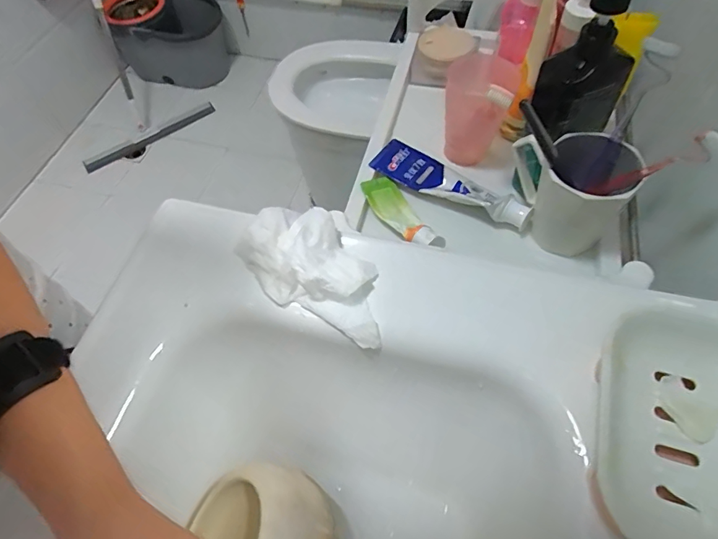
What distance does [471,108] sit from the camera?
516 mm

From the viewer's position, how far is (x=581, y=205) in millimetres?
418

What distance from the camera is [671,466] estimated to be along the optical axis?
262 mm

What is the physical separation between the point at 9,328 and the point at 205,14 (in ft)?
5.676

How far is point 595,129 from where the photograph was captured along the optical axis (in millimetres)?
419

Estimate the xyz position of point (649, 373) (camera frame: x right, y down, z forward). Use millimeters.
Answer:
(185, 66, 291)

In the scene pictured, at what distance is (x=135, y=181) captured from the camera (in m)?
1.604

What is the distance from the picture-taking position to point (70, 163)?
1.564m

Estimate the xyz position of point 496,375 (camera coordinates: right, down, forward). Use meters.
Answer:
(0.100, 0.077, 0.333)

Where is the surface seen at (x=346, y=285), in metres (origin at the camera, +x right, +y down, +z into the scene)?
(-0.009, 0.012, 0.342)

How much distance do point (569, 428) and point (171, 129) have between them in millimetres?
1720

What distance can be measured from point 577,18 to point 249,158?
4.643ft

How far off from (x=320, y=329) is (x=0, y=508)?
0.232 m

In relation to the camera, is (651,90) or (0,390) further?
(651,90)

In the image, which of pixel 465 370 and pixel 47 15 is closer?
pixel 465 370

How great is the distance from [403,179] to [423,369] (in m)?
0.266

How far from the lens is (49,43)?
1467mm

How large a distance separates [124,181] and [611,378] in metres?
1.670

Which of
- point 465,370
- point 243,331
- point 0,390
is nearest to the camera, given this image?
point 0,390

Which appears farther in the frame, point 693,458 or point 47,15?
point 47,15

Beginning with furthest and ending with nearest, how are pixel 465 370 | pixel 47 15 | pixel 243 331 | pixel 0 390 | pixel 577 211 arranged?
pixel 47 15, pixel 577 211, pixel 243 331, pixel 465 370, pixel 0 390

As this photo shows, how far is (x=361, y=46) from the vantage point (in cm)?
122.9

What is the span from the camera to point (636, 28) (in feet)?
1.486
